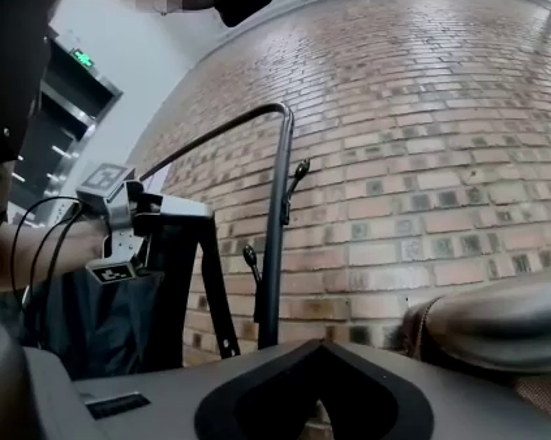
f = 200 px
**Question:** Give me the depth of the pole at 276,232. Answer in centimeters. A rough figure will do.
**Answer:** 29 cm.

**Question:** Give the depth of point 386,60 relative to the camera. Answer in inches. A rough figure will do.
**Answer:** 29 in.

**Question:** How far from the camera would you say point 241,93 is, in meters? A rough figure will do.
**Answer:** 1.26 m.

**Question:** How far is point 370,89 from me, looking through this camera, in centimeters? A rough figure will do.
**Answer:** 68 cm.

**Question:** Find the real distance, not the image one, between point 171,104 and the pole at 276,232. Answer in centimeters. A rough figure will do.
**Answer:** 292 cm.

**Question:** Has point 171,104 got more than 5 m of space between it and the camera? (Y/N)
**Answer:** N.

